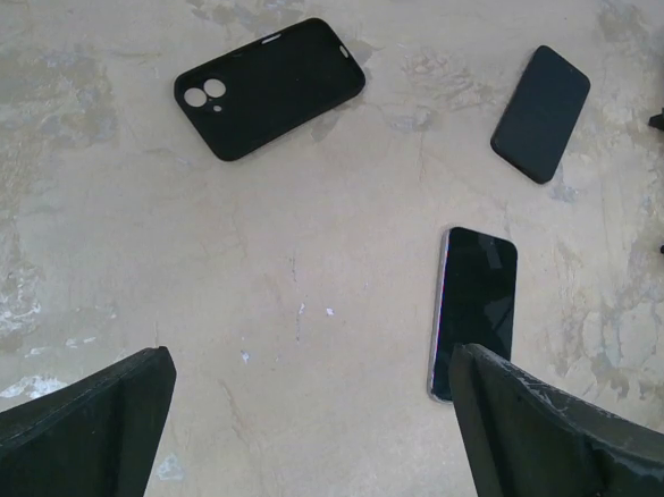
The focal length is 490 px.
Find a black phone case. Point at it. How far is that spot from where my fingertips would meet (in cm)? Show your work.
Where the fingertips would meet: at (313, 356), depth ≈ 14.8 cm
Black phone case: at (293, 75), depth ≈ 40.1 cm
Forward = object depth − fingertip depth = 40.1 − 14.8 = 25.3 cm
Right of the fingertips ≈ -3.0 cm
Down from the fingertips ≈ -18.8 cm
Straight-line distance = √(forward² + right² + down²) = √(25.3² + (-3.0)² + (-18.8)²) = 31.7 cm
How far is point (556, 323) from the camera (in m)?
0.436
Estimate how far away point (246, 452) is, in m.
0.327
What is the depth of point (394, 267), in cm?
39.5
